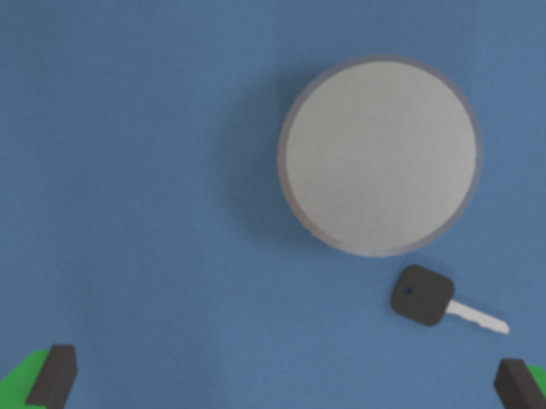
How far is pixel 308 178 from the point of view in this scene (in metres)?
0.25

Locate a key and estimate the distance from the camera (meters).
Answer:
[433, 299], 0.280 meters

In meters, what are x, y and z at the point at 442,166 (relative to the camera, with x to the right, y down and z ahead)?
(0.069, -0.015, 0.245)

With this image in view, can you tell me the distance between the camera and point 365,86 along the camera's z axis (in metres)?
0.25

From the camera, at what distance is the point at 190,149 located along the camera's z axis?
28.8 cm

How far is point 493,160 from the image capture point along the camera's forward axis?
0.28 meters

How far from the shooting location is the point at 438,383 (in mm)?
284

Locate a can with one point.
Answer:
[380,155]

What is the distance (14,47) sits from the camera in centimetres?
29.2

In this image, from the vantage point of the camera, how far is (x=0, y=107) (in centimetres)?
29.4

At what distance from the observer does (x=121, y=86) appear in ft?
0.95
